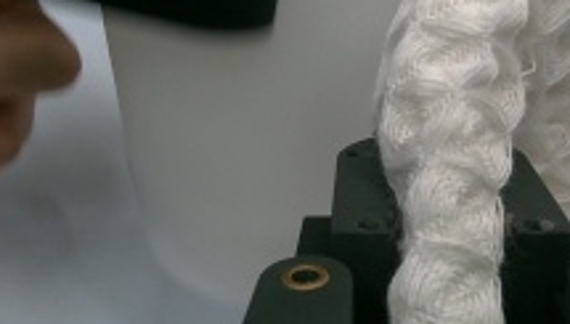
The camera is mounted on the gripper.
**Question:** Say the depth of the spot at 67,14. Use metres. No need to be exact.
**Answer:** 0.33

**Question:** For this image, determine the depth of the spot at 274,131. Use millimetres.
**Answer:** 148

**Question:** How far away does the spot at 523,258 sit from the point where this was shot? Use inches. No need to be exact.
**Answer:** 3

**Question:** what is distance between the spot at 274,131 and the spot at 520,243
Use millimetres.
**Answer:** 83

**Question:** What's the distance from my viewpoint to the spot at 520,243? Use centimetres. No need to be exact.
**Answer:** 8

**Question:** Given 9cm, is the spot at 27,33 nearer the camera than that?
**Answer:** No.

